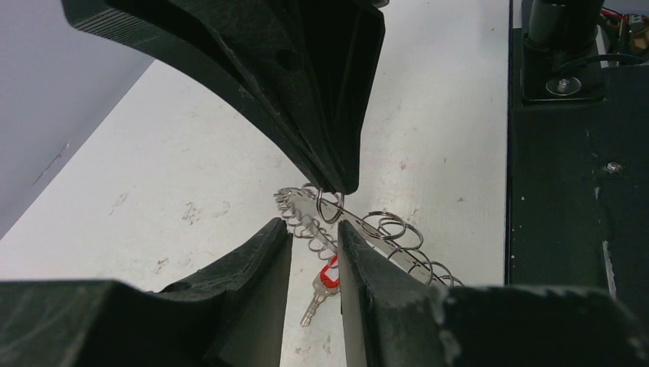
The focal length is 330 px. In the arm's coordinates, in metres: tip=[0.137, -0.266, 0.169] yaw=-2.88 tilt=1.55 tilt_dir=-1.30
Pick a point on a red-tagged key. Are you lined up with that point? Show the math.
Red-tagged key: pixel (330, 279)
Going straight down, the gripper lands at: (375, 324)
Gap right in the picture ≈ -0.039 m
Gap up in the picture ≈ 0.043 m
Picture right, in the arm's axes = (cos(yaw), sin(yaw)) = (cos(-2.88), sin(-2.88)) = (-0.966, -0.259)
Picture up, in the arm's axes = (-sin(yaw), cos(yaw)) = (0.259, -0.966)
Move = gap right × picture right + gap up × picture up = -0.039 × (-0.966, -0.259) + 0.043 × (0.259, -0.966) = (0.049, -0.031) m
New position = tip + move = (0.137, -0.266) + (0.049, -0.031) = (0.186, -0.297) m
Distance to move = √(0.049² + (-0.031)²) = 0.058 m
Lined up (within 0.02 m)? 0.058 ≥ 0.02, so no
